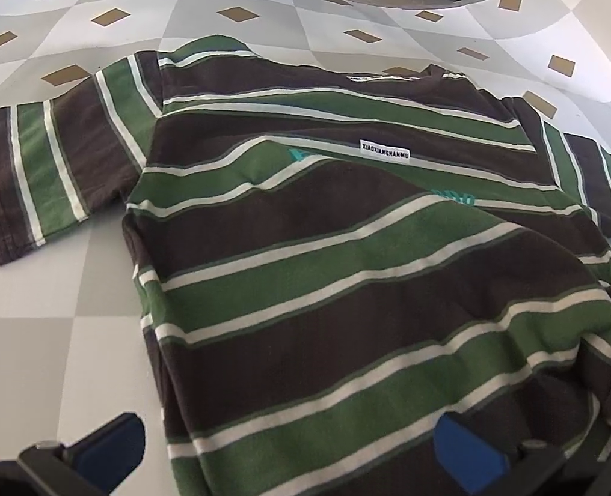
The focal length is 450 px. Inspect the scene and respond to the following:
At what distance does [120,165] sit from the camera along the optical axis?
0.876 feet

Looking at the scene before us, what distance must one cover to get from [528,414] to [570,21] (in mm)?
741

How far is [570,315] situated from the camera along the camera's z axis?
210 mm

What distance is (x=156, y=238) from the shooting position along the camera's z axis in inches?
9.31

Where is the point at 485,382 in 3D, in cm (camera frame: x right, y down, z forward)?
(9.1, 6.4, 20.4)

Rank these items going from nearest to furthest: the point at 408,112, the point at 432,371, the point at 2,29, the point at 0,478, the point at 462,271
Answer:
the point at 0,478
the point at 432,371
the point at 462,271
the point at 408,112
the point at 2,29

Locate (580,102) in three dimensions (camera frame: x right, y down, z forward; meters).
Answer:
(0.387, -0.221, 0.527)

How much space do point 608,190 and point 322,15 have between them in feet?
1.53

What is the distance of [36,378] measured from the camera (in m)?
0.18

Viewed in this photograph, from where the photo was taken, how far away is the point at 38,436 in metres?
0.16

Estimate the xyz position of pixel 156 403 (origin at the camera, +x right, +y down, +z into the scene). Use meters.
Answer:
(-0.067, 0.068, 0.184)

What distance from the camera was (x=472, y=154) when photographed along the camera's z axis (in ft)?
1.15

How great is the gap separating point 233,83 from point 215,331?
21.1cm

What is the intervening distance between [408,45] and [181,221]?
0.49 m

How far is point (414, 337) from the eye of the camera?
0.715 ft

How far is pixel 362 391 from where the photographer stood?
193mm

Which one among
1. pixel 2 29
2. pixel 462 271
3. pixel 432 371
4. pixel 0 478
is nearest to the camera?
pixel 0 478

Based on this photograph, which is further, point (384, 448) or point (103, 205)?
point (103, 205)

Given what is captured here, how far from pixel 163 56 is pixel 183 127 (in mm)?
105

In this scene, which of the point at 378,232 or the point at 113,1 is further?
the point at 113,1

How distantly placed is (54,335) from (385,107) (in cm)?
29.8

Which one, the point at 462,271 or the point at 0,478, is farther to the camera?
the point at 462,271

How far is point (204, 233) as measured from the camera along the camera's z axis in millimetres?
243
